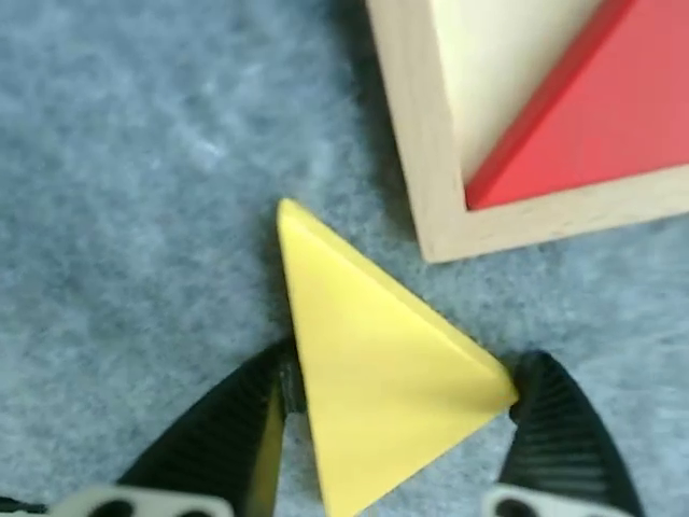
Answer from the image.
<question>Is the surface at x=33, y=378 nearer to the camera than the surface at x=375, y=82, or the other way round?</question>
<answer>The surface at x=375, y=82 is nearer.</answer>
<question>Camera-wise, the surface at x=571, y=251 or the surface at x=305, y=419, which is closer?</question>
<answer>It looks like the surface at x=571, y=251 is nearer.</answer>
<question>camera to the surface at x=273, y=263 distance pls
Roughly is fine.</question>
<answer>The camera is 11 cm from the surface at x=273, y=263.</answer>
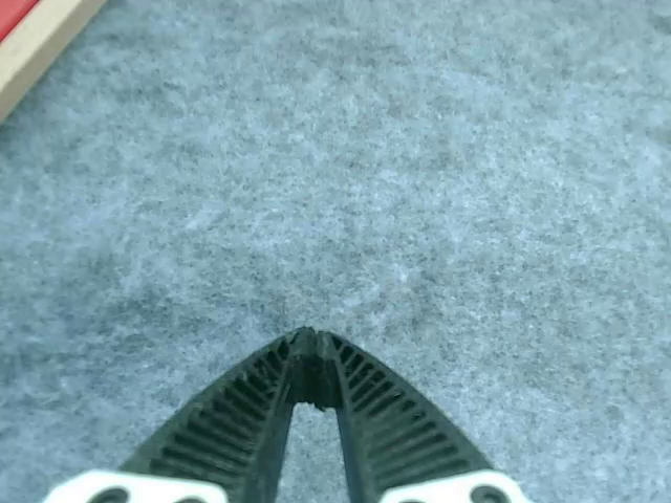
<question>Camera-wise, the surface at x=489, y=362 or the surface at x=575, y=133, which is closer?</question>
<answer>It looks like the surface at x=489, y=362 is nearer.</answer>
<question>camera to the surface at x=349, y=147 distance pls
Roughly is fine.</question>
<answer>The camera is 16 cm from the surface at x=349, y=147.</answer>
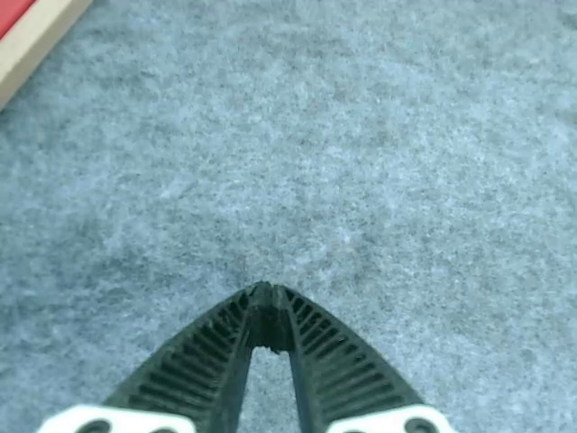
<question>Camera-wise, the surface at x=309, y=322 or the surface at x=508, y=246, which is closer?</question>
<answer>It looks like the surface at x=309, y=322 is nearer.</answer>
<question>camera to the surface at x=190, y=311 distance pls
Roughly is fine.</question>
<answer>The camera is 14 cm from the surface at x=190, y=311.</answer>
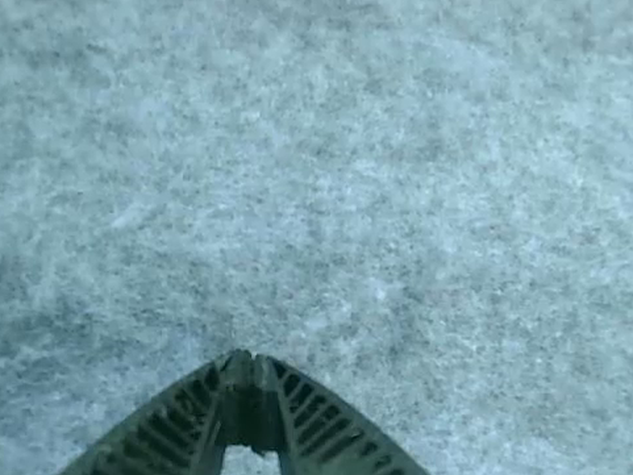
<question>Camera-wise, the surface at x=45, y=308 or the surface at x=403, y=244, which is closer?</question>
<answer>It looks like the surface at x=45, y=308 is nearer.</answer>
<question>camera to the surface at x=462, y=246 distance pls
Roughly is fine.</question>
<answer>The camera is 16 cm from the surface at x=462, y=246.</answer>
